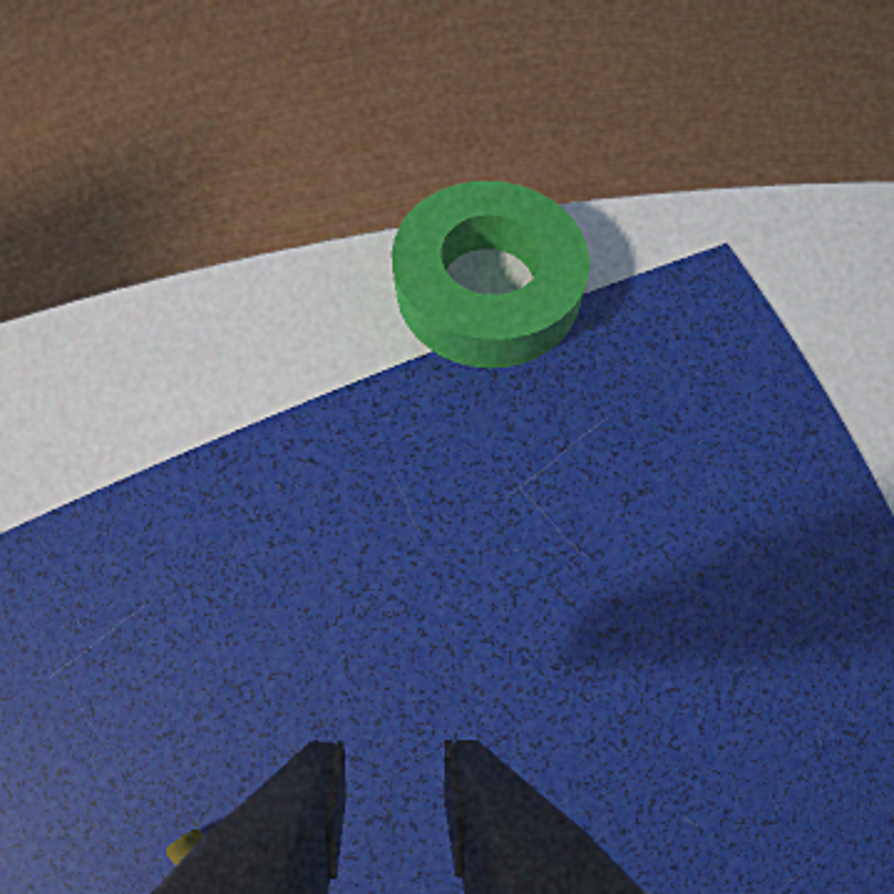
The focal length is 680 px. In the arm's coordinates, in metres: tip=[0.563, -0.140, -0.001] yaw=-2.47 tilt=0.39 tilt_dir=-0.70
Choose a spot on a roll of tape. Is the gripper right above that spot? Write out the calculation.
Roll of tape: pixel (483, 319)
Spot straight below the gripper: (410, 747)
Gap right in the picture ≈ 0.024 m
Gap up in the picture ≈ 0.122 m
Picture right, in the arm's axes = (cos(yaw), sin(yaw)) = (cos(-2.47), sin(-2.47)) = (-0.783, -0.622)
Picture up, in the arm's axes = (-sin(yaw), cos(yaw)) = (0.622, -0.783)
Move = gap right * picture right + gap up * picture up = 0.024 * (-0.783, -0.622) + 0.122 * (0.622, -0.783) = (0.057, -0.110) m
New position = tip + move = (0.563, -0.140) + (0.057, -0.110) = (0.620, -0.250) m
Length of the move = sqrt(0.057^2 + (-0.110)^2) = 0.124 m
Lined up (within 0.02 m)? 0.124 >= 0.02, so no
